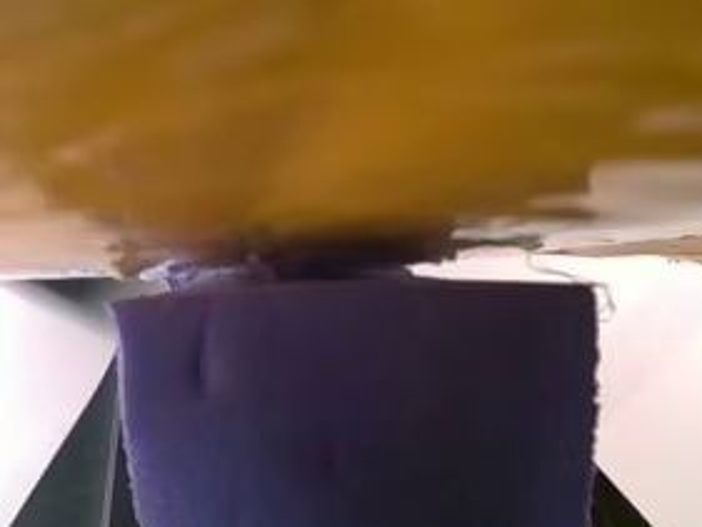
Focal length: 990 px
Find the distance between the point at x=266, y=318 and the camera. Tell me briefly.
That's 6.1 centimeters.

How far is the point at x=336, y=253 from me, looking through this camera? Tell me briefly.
6.7 centimeters.

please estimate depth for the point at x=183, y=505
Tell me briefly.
Around 6.1 centimeters.

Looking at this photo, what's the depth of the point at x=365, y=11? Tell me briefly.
Estimated at 4.7 centimeters.

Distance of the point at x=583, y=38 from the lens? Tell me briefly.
Estimated at 5.1 centimeters.

